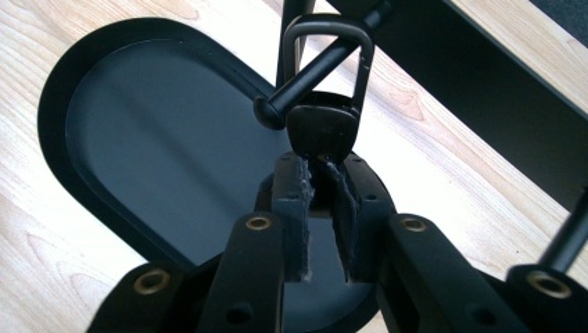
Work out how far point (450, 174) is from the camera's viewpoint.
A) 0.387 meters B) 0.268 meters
B)
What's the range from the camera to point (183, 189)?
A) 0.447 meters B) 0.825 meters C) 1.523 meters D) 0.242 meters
D)
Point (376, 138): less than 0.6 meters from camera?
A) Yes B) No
A)
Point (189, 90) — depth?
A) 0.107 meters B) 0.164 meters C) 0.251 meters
C)
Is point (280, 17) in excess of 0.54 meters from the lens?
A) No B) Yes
A)
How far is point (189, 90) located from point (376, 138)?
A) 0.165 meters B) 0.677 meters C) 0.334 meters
A)
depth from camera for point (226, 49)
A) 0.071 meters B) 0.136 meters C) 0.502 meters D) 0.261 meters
D)
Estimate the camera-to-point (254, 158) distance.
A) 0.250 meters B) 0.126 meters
A)
